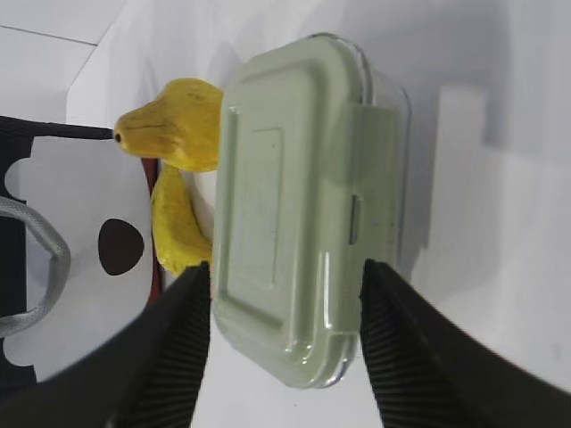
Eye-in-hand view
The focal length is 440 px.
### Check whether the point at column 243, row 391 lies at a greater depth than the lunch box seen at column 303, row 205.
yes

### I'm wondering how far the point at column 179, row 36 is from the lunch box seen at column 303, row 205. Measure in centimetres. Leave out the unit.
32.7

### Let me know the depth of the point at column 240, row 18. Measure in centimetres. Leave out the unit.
33.4

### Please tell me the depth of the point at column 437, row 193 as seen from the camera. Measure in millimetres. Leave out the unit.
188

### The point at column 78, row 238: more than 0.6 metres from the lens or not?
no

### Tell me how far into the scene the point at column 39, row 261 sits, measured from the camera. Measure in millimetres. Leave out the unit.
359

